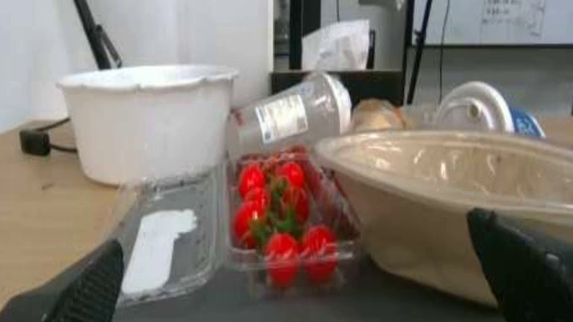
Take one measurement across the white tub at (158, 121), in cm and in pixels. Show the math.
Real size ≈ 17.3 cm
Edges: (74, 132), (227, 113)
Size in pixels = sqrt((227 - 74)^2 + (132 - 113)^2) = 154 px
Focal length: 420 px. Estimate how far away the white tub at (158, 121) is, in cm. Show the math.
Depth = focal length * real size / size in pixels = 420 * 17.3 / 154 = 47.2 cm
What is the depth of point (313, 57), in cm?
74.5
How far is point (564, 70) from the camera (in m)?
2.829
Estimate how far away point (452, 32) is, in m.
2.492
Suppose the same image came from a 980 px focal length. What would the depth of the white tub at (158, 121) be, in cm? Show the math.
Depth = focal length * real size / size in pixels = 980 * 17.3 / 154 = 110.1 cm
